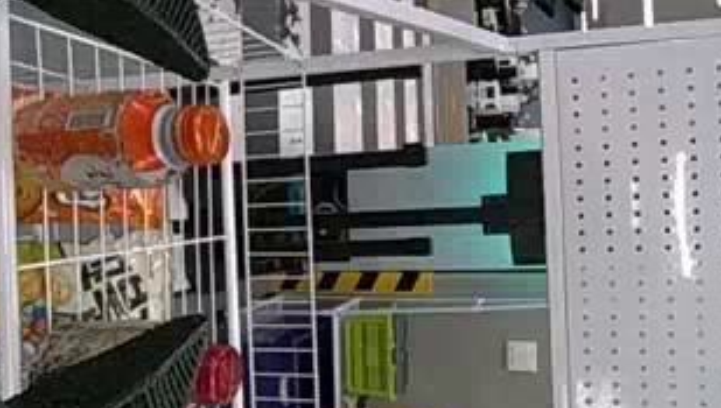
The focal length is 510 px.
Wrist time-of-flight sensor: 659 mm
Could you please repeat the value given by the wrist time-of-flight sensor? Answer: The wrist time-of-flight sensor reads 659 mm.
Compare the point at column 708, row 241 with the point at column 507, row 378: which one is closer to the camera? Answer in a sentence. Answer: Of the point at column 708, row 241 and the point at column 507, row 378, the lower depth value goes to the point at column 708, row 241.
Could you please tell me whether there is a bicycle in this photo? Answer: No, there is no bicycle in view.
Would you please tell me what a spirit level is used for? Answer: A spirit level is used to check whether a surface is perfectly horizontal or vertical.
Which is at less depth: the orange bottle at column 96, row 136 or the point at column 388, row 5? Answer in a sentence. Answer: Of the orange bottle at column 96, row 136 and the point at column 388, row 5, the camera is closer to the orange bottle at column 96, row 136.
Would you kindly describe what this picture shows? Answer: The picture, turned on its side, shows an orange-capped bottle and colourful packages in a white wire basket between dark gripper fingers, with a white perforated panel and a yellow-and-black striped strip beyond.
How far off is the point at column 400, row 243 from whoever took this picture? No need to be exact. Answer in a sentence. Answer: The point at column 400, row 243 sits 173 cm from the camera.
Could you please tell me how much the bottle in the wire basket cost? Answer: Sorry, the photo can't show its price.
